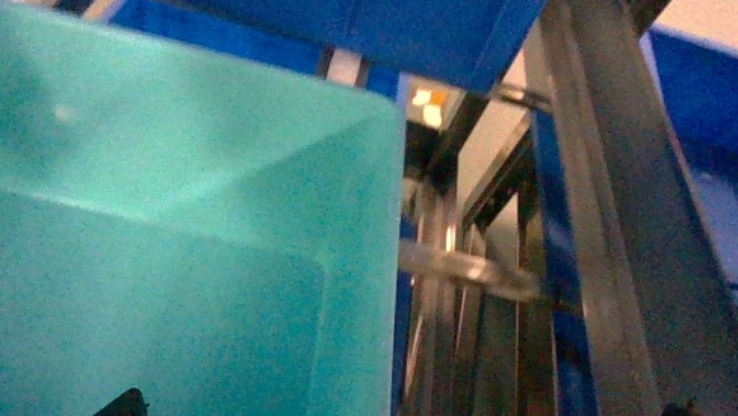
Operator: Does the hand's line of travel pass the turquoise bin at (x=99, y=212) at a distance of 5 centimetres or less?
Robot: nope
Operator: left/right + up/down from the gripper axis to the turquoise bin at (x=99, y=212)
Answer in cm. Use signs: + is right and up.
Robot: [-12.1, -4.0]
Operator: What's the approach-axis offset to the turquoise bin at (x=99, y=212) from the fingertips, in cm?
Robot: 16.6
